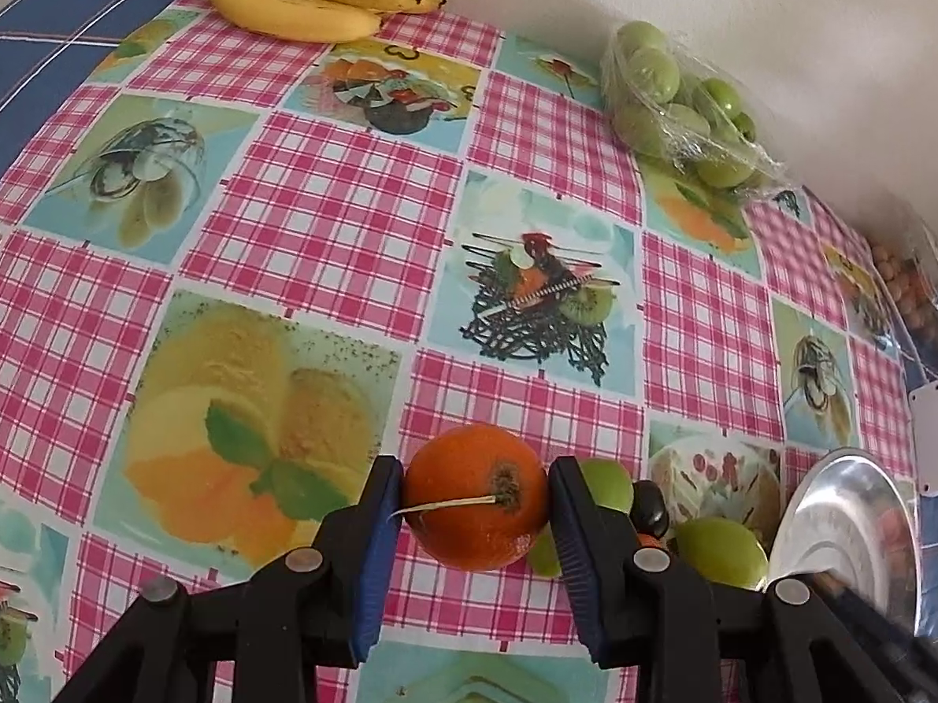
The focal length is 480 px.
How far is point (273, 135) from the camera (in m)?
0.250
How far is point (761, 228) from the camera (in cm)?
37.0
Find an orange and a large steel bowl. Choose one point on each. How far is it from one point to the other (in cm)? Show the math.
Orange: at (471, 460), depth ≈ 11.1 cm
Large steel bowl: at (847, 521), depth ≈ 26.4 cm
Offset across the image ≈ 30.2 cm
Depth offset = 26.4 - 11.1 = 15.3 cm
Distance = √(offset across the image² + depth offset²) = √(30.2² + 15.3²) = 33.9 cm
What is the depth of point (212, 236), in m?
0.216
